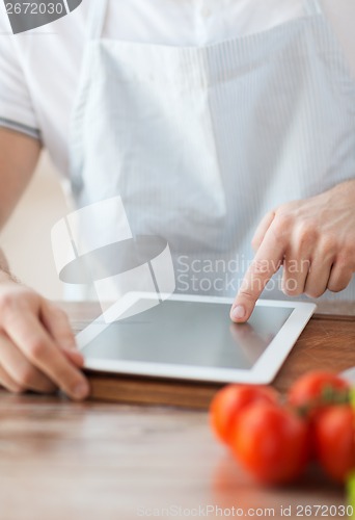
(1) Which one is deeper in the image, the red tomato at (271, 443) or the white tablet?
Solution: The white tablet.
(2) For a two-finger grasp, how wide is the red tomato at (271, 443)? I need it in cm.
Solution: 6.1 cm.
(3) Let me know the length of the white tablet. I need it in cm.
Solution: 23.2 cm.
